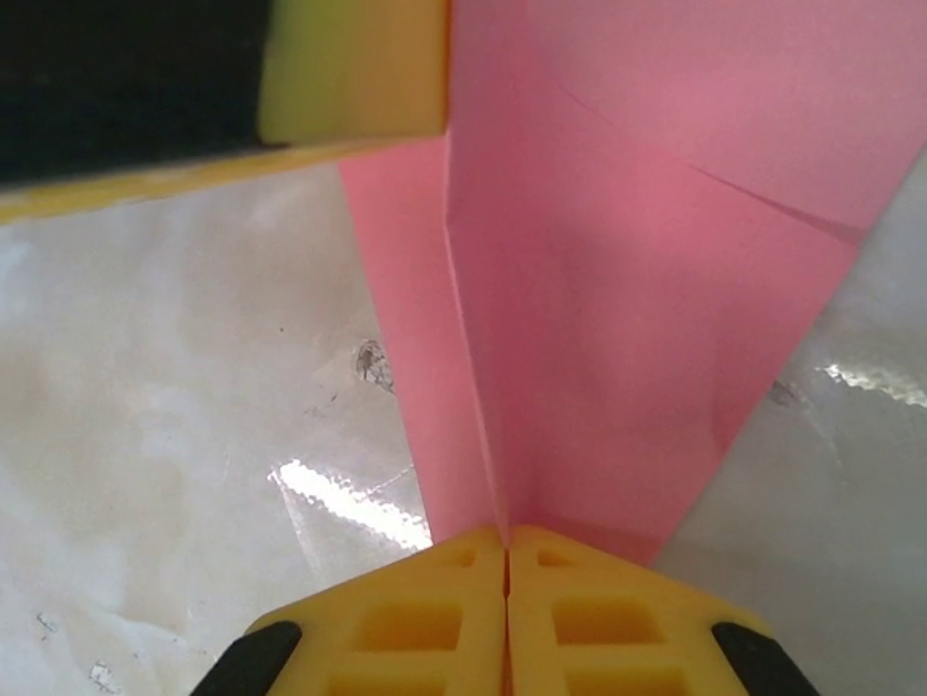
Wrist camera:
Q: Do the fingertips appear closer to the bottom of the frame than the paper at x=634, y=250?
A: yes
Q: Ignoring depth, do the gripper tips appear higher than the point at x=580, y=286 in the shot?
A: no
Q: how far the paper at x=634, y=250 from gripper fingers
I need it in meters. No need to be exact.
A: 0.05
